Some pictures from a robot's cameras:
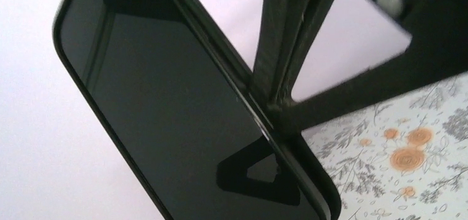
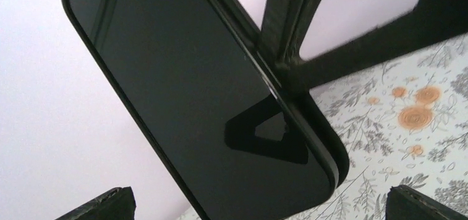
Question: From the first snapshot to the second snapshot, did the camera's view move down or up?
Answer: down

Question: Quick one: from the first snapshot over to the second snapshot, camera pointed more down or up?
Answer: down

